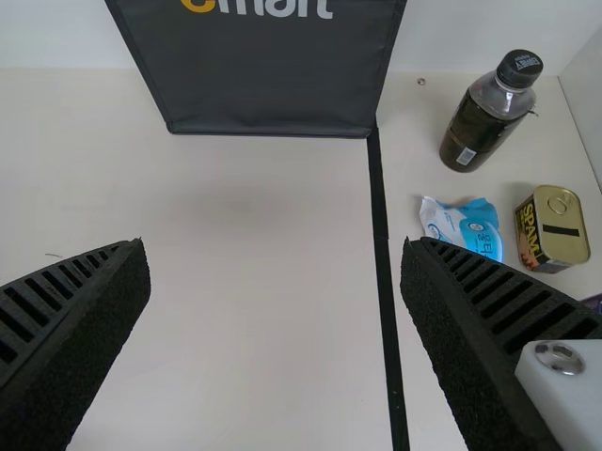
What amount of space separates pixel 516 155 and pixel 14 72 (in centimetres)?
80.1

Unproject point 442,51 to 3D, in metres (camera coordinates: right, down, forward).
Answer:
(0.225, -0.278, 0.585)

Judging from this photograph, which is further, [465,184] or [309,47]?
[465,184]

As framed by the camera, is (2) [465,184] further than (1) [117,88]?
No

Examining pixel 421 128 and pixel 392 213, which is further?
pixel 421 128

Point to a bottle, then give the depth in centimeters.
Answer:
[484,123], 43.9 centimeters

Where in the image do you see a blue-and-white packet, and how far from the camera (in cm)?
(470, 226), 42.8 cm

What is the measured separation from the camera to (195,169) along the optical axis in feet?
1.703

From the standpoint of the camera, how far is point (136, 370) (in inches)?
15.89

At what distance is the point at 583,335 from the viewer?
0.070 meters

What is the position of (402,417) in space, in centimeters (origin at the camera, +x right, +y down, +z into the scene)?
(10.7, 20.5, 39.0)

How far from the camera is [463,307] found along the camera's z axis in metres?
0.080

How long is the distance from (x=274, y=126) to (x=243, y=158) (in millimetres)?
65

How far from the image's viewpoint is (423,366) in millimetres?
413

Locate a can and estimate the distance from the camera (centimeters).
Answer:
(554,230), 44.2 centimeters

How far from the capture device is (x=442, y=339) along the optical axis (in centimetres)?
8.5

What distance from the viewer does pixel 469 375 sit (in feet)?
0.235

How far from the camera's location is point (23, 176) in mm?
508

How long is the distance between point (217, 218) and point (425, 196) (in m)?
0.272

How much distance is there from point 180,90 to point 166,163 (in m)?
0.107
